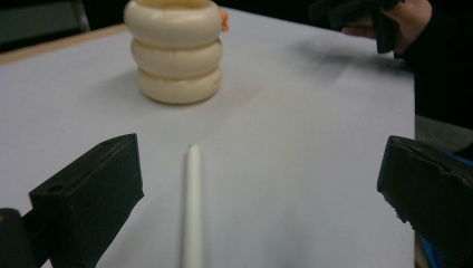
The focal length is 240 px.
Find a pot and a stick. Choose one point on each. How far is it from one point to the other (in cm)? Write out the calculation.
Pot: pixel (174, 50), depth ≈ 24.1 cm
Stick: pixel (193, 206), depth ≈ 16.9 cm
Difference across the image ≈ 13.7 cm
Depth difference = 24.1 − 16.9 = 7.2 cm
Distance = √(difference across the image² + depth difference²) = √(13.7² + 7.2²) = 15.5 cm
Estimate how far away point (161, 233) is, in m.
0.16
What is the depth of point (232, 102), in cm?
29.7
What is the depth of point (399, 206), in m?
0.08
